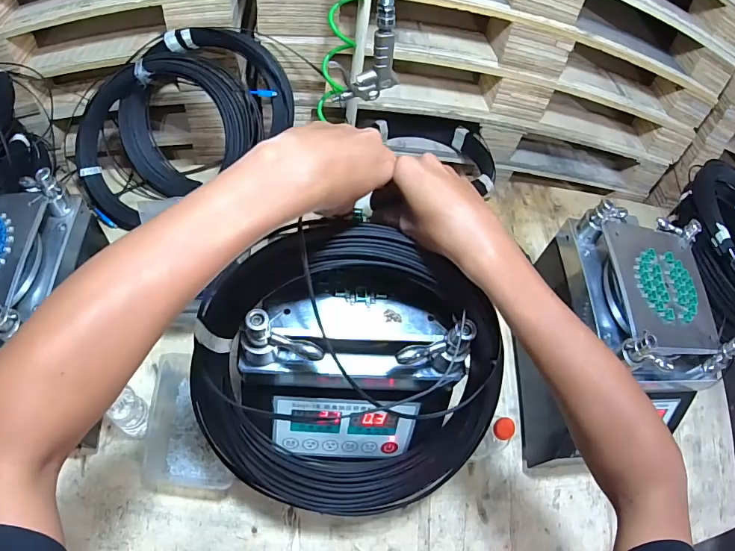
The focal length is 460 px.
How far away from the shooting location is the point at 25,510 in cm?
15.4

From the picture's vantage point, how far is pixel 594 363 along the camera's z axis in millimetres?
315

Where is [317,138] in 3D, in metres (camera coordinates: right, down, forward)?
(-0.031, -0.095, 0.305)

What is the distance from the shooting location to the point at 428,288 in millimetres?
388

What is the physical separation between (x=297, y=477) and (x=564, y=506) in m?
0.44

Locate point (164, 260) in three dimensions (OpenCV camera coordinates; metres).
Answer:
(-0.109, -0.010, 0.230)

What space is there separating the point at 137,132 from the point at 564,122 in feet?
2.96

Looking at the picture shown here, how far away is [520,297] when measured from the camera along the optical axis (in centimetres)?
32.1

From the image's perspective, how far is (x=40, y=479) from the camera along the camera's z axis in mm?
179

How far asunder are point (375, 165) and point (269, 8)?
1.705 feet

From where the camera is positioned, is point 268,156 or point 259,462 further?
point 259,462

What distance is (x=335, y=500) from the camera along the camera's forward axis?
1.498 ft

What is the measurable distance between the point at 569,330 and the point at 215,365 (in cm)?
29.9

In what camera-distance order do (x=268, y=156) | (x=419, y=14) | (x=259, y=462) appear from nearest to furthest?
(x=268, y=156)
(x=259, y=462)
(x=419, y=14)

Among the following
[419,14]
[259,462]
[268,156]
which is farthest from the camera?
[419,14]

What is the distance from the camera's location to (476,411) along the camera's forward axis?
0.44m

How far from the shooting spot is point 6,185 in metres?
0.59

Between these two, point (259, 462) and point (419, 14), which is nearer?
point (259, 462)

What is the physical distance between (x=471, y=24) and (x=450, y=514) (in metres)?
0.90

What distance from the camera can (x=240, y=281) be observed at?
0.39m

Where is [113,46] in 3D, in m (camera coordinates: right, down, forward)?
(-0.458, -0.461, 0.705)

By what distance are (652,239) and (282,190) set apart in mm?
514
